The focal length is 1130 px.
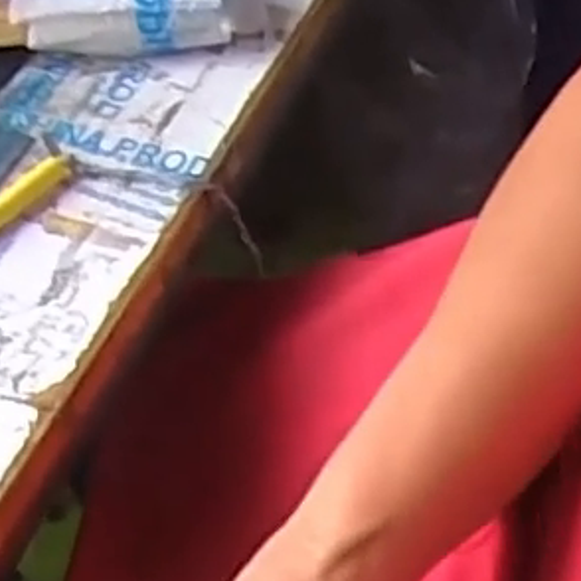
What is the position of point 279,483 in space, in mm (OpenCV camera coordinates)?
(-5, 89, 524)

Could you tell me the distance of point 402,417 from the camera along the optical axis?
324mm

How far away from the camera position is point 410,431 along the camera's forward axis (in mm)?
320

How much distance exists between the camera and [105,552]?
56.8 centimetres

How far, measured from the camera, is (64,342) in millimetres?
466

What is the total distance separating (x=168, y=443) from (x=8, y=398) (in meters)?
0.125

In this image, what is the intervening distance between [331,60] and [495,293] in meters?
0.531

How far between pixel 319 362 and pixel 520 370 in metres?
0.196

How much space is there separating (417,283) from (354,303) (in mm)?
31

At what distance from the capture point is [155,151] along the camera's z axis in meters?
0.524

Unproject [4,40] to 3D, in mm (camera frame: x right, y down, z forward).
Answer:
(-139, -122, 559)

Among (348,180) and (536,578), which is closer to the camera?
(536,578)

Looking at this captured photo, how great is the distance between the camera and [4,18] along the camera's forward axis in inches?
21.92

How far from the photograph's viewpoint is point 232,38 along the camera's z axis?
546mm

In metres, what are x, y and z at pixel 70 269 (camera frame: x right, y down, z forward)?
(-0.094, -0.009, 0.488)

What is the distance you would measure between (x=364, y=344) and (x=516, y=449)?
0.587 feet

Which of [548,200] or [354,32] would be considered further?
[354,32]

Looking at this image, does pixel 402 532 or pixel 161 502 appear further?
pixel 161 502

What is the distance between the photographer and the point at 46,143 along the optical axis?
53.1 cm

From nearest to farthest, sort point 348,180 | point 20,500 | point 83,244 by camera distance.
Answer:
point 20,500 < point 83,244 < point 348,180

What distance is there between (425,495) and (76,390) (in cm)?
18.9

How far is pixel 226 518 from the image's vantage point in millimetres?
533

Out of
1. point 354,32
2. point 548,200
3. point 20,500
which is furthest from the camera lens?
point 354,32
